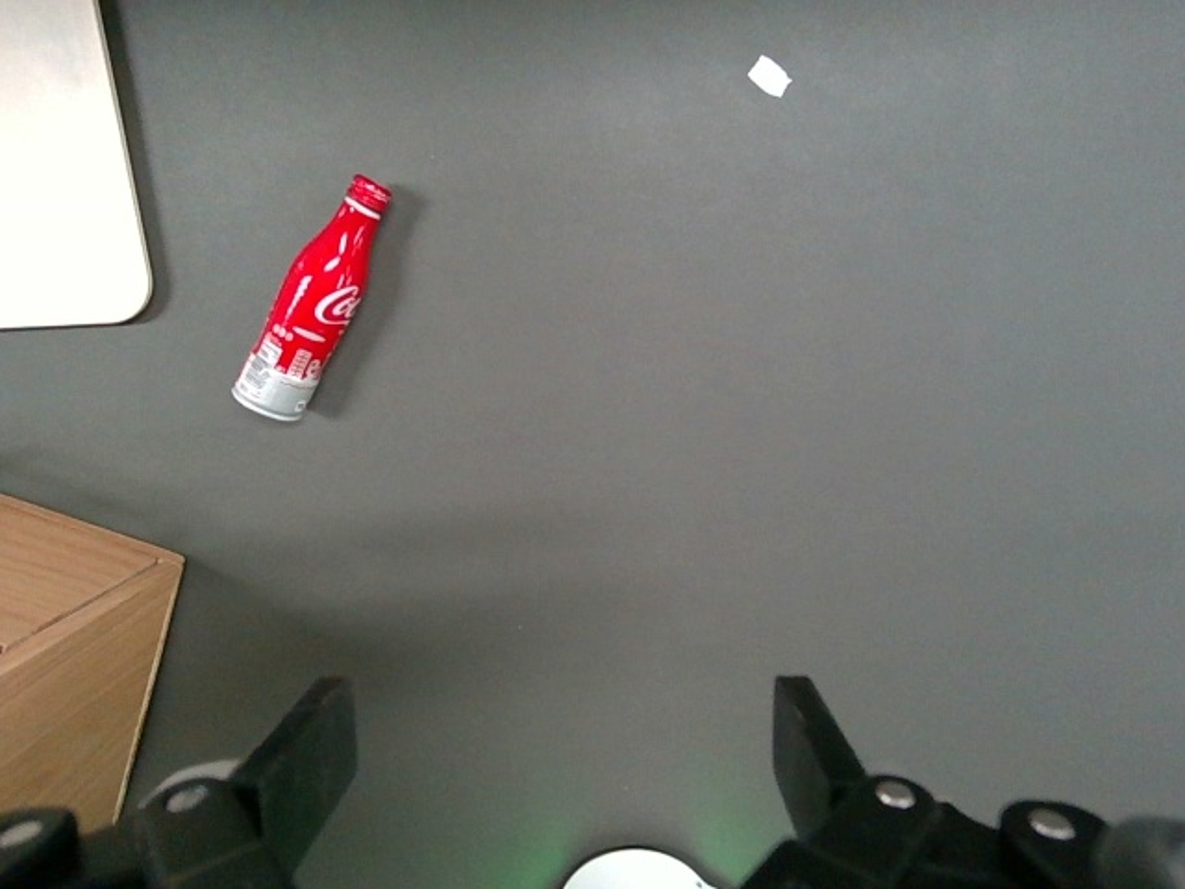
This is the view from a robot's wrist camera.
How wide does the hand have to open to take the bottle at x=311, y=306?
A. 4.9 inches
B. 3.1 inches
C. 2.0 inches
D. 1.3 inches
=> C
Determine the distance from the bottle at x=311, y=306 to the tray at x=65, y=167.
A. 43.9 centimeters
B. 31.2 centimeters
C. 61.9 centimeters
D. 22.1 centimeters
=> D
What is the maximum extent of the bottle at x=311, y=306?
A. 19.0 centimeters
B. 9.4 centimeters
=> A
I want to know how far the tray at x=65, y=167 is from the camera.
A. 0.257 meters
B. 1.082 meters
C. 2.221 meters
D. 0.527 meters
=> D
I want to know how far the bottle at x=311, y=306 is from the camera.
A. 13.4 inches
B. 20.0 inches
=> B
